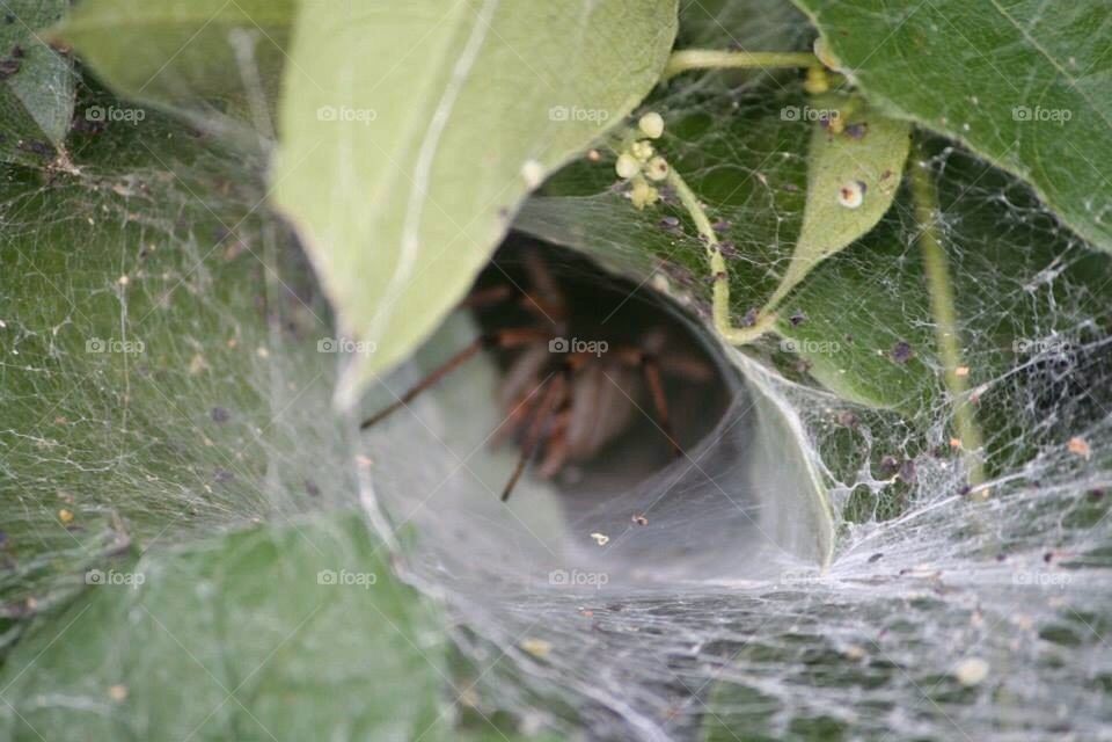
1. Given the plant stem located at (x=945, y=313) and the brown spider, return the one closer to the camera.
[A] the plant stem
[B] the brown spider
A
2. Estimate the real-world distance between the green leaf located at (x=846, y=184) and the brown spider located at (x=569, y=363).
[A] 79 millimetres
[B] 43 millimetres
B
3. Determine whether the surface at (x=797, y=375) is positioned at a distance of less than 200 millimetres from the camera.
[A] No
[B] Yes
B
